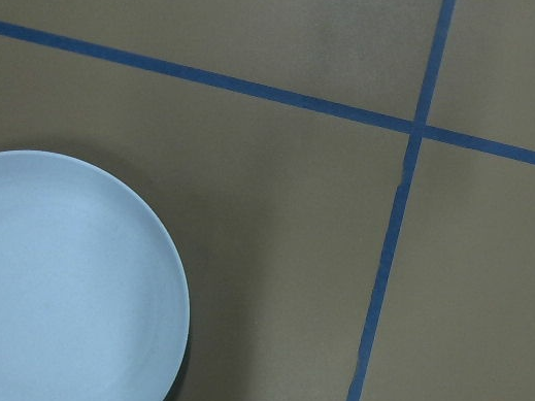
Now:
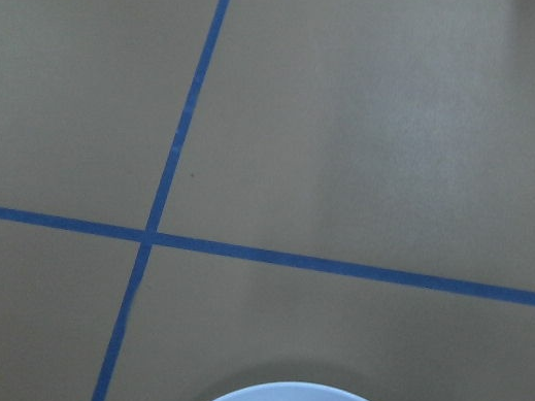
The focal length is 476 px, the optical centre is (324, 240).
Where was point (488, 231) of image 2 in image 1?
[248, 27]
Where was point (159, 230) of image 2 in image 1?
out of view
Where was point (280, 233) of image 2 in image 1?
[44, 12]
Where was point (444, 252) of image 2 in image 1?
[205, 44]
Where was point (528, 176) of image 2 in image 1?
out of view
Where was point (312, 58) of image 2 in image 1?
out of view
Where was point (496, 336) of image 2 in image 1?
[242, 127]
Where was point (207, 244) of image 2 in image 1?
out of view
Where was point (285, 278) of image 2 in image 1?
[47, 59]
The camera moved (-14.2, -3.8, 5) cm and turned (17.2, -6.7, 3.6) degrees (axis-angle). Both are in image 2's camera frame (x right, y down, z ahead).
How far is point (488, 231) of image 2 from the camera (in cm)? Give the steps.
Match in image 1: (248, 27)
Lens distortion: small
Corrected for the turn = (248, 27) rotated by (-17.2, 6.7, -3.6) degrees = (301, 187)
Disparity in x = 301 - 488 = -187 px
Pixels from centre = 301 - 324 = -23 px
Depth = (focal length · move right - pixels from centre · move ahead) / disparity = (476 · (-14.2) - (-23) · 5) / (-187) = (-6759.2 - (-115)) / (-187) = -6644.2 / (-187) = 35.5 cm
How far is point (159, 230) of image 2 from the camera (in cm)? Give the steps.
Match in image 1: out of view, so can't triangulate
Depth ≈ 38.0 cm
